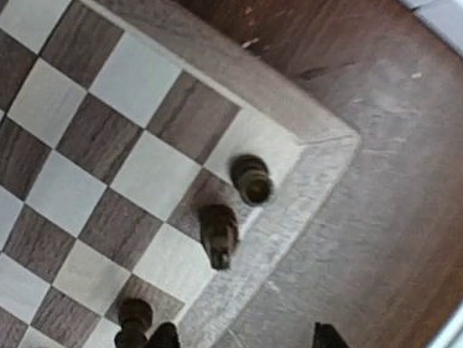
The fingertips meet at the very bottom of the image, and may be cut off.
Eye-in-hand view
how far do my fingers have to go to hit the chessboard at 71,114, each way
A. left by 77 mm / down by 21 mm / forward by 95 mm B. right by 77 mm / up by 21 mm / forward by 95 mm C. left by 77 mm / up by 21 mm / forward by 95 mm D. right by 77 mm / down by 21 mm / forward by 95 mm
C.
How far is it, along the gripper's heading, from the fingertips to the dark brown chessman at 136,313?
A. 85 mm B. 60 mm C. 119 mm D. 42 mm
B.
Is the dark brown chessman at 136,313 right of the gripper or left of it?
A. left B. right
A.
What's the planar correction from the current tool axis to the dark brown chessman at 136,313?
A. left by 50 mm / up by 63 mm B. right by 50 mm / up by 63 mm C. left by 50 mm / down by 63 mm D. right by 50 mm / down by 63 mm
C.
